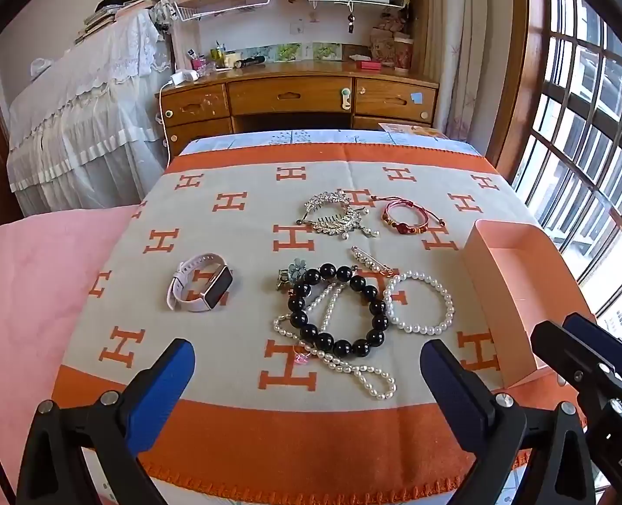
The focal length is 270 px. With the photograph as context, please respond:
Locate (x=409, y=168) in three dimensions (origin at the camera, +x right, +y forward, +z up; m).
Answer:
(0.167, 0.418, 0.143)

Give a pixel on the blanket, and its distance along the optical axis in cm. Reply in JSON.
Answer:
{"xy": [227, 228], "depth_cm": 32.1}

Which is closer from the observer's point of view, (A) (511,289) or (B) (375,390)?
(B) (375,390)

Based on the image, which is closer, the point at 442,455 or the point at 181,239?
the point at 442,455

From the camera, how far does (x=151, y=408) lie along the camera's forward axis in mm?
65

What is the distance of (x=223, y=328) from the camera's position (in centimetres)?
22.7

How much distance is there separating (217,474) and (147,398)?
13.9 cm

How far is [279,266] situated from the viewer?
0.276 meters

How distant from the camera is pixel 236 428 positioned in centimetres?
16.5

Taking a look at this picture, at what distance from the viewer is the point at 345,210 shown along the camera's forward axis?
1.102 feet

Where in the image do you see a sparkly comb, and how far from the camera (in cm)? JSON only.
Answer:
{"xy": [336, 217], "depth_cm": 32.7}

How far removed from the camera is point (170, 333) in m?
0.221

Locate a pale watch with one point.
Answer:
(201, 287)

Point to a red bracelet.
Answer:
(406, 217)

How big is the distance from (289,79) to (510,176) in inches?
35.55

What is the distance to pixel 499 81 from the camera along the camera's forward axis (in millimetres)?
608

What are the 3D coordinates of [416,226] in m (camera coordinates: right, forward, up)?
(0.130, 0.311, 0.033)

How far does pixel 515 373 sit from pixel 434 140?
514mm

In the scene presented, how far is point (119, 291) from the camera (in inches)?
10.04

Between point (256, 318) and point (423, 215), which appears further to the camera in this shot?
point (423, 215)

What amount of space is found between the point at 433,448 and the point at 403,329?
0.357ft
